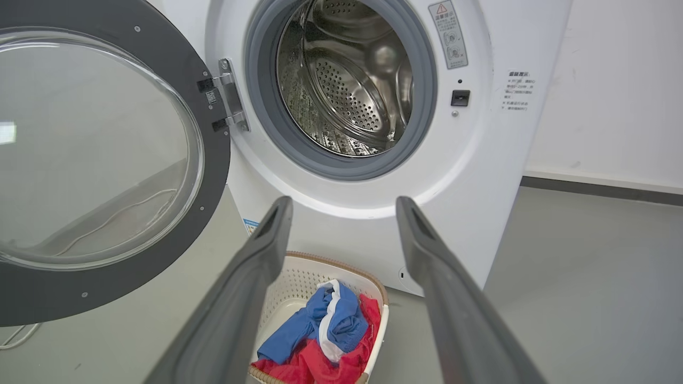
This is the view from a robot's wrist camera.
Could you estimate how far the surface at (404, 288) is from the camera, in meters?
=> Close to 0.622 m.
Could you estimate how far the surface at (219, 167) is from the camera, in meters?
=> Close to 0.531 m.
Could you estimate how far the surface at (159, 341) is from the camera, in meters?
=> Close to 0.616 m.
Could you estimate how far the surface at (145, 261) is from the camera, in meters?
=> Close to 0.453 m.
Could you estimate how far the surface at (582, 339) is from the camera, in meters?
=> Close to 0.526 m.
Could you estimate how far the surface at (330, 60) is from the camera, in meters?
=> Close to 0.773 m.
